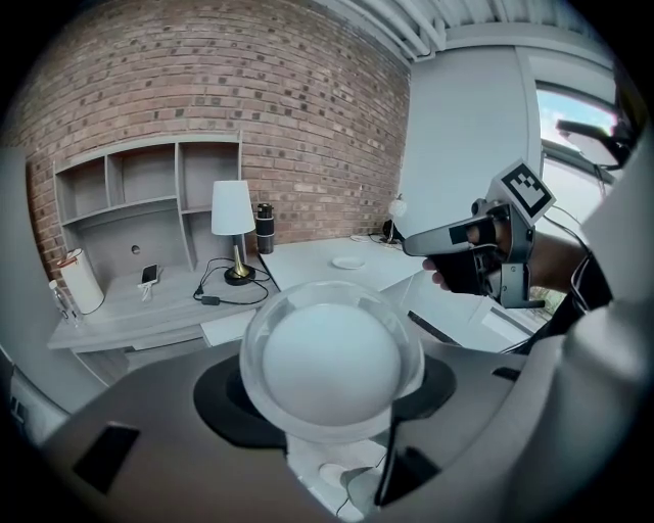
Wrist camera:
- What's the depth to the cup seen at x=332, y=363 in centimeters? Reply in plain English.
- That's 8 cm.
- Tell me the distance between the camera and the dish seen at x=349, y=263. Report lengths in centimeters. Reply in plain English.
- About 79 cm.
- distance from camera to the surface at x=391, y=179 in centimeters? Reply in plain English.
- 126 cm, roughly.
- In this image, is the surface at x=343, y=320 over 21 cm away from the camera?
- no
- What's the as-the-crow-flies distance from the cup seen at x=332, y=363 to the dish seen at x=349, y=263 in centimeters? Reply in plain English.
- ~73 cm
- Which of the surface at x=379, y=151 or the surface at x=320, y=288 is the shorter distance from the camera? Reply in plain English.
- The surface at x=320, y=288, by the look of it.
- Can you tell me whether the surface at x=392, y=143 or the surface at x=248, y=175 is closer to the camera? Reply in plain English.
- Pretty sure it's the surface at x=248, y=175.
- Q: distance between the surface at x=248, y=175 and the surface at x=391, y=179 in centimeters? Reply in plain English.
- Around 119 cm, point to point.
